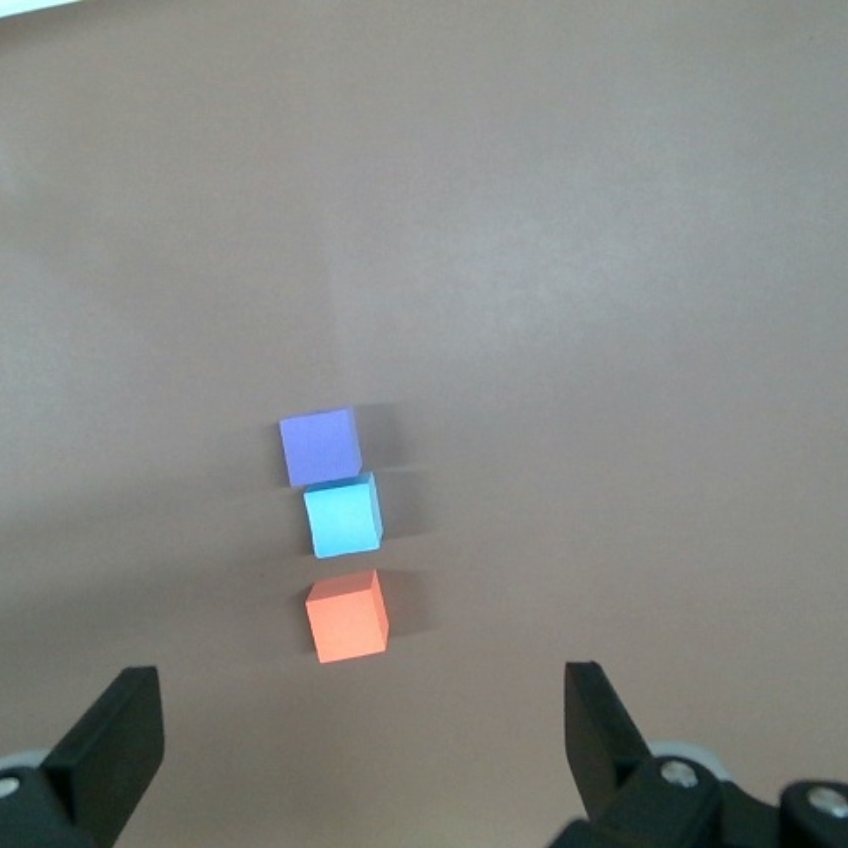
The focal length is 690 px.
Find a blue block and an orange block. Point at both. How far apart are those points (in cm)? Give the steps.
Blue block: at (343, 511), depth ~ 61.1 cm
Orange block: at (347, 617), depth ~ 62.8 cm
Gap across the image ~ 10.0 cm
Depth gap = 62.8 - 61.1 = 1.7 cm
Distance = sqrt(gap across the image**2 + depth gap**2) = sqrt(10.0**2 + 1.7**2) = 10.1 cm
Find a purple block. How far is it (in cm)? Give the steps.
Pixel: (320, 440)
Opposite edges: (284, 453), (357, 441)
Size in the image = sqrt((357 - 284)**2 + (453 - 441)**2) = 74 px
Real size ~ 6.6 cm
Depth = focal length * real size / size in the image = 690 * 6.6 / 74 = 61.5 cm
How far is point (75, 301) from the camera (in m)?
0.654
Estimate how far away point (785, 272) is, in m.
0.635
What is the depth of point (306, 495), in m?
0.611
